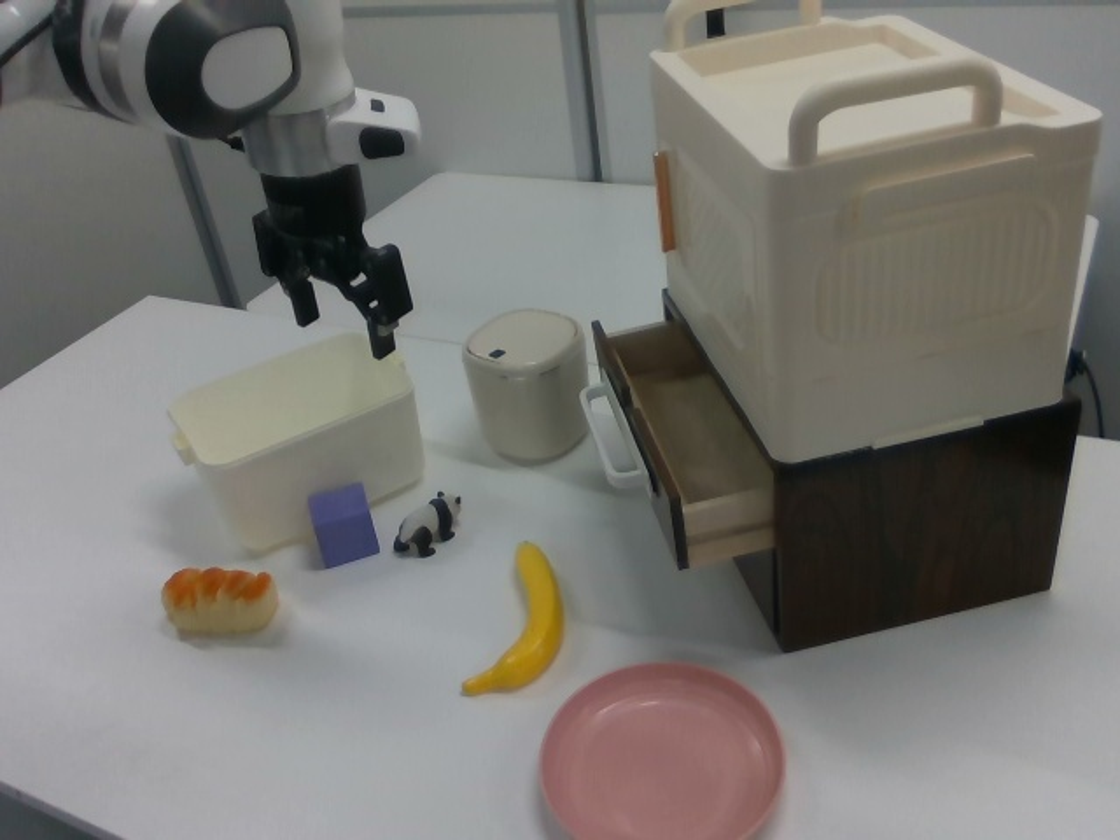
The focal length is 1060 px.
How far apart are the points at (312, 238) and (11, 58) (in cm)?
23.0
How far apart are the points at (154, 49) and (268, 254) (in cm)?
26.9
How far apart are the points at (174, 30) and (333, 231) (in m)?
0.21
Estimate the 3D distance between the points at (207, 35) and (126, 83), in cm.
6.0
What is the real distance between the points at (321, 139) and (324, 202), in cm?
5.2
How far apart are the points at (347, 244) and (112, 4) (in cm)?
23.5
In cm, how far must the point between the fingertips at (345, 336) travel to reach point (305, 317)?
4.4
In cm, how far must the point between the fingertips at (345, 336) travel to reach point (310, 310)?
4.5
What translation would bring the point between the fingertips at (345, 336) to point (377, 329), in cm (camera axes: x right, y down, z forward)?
3.5, -0.2, -4.7
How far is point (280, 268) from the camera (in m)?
0.91
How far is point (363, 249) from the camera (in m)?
0.83
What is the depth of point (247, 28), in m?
0.66
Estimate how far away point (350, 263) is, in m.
0.83
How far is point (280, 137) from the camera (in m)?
0.76
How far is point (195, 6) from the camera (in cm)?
64.7
